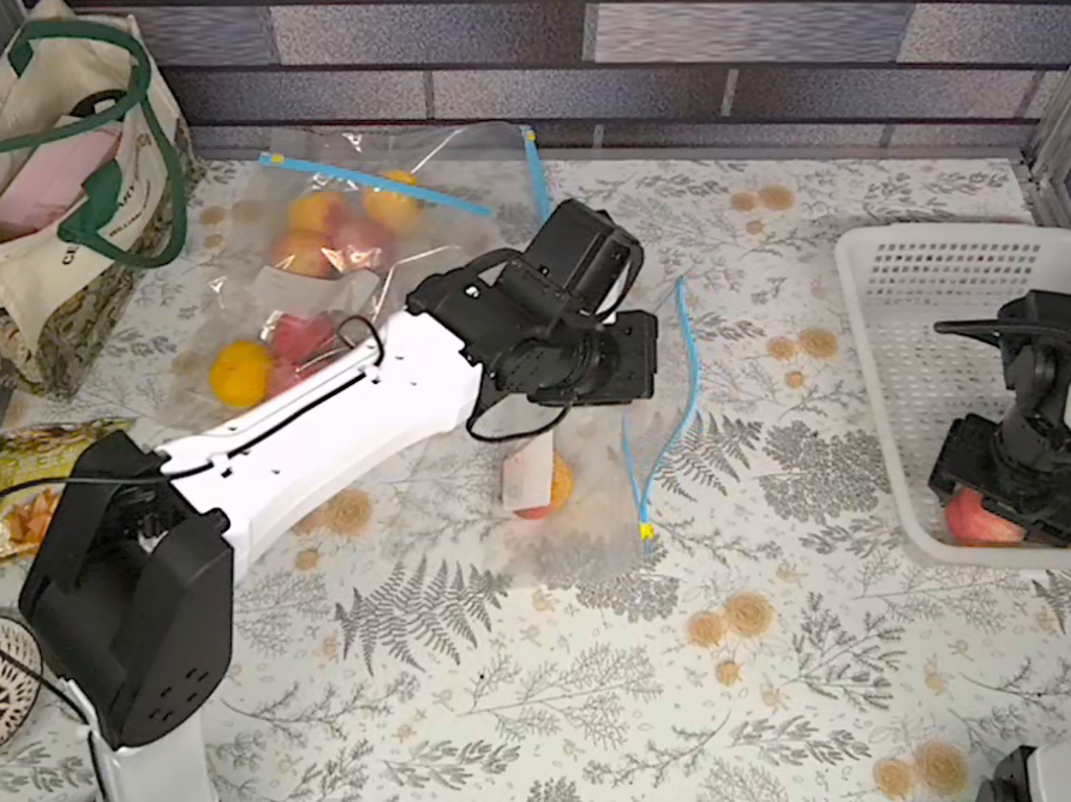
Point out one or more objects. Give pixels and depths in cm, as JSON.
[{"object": "yellow peach green leaf", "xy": [390, 205], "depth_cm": 110.1}]
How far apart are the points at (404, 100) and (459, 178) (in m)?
0.113
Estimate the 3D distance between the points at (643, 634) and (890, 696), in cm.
20.6
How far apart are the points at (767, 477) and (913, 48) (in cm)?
53.5
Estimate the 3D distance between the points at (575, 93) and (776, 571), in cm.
58.2
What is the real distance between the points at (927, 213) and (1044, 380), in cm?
51.7
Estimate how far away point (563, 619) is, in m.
0.886
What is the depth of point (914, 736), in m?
0.824
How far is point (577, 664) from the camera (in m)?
0.862
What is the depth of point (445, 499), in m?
0.955
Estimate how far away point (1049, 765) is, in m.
0.658
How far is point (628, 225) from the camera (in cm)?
117.3
